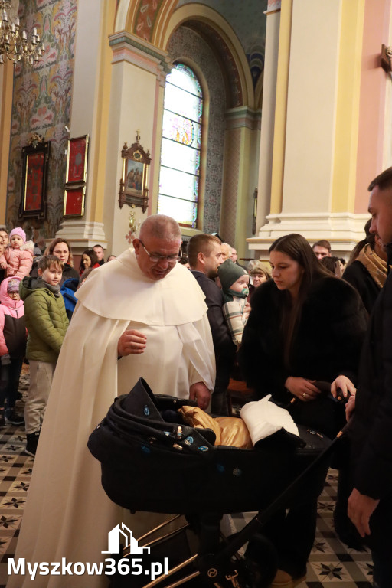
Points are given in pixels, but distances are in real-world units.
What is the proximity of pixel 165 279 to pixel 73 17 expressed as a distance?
10.2 m

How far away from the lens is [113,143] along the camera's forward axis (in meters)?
10.0

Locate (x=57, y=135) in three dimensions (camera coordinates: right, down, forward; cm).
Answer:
(-310, -352, 1135)

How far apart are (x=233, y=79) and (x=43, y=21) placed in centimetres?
524

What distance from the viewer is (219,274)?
3748mm

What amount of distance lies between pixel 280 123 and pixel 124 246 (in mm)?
4713

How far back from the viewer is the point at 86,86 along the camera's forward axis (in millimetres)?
10203

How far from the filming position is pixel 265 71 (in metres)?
6.70

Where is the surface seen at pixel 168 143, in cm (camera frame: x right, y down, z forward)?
(-71, -396, 1340)

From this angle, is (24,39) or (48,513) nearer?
(48,513)

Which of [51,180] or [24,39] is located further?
[51,180]

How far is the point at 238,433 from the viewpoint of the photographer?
5.96 ft

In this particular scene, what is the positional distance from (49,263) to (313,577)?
2.93m

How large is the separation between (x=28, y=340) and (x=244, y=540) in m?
2.95

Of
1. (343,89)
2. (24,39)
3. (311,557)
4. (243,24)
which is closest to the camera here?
(311,557)

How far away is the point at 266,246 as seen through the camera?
612 cm

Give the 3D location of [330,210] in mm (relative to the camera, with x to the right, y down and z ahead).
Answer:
(1586, -981, 6016)

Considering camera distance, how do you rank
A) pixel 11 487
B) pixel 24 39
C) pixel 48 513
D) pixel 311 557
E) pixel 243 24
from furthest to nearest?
pixel 243 24 > pixel 24 39 > pixel 11 487 > pixel 311 557 > pixel 48 513

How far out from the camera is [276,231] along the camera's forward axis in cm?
622

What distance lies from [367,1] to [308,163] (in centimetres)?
195

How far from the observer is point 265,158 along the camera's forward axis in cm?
668

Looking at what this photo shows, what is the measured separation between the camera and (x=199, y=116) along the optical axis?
46.1 feet

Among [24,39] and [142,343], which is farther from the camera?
[24,39]
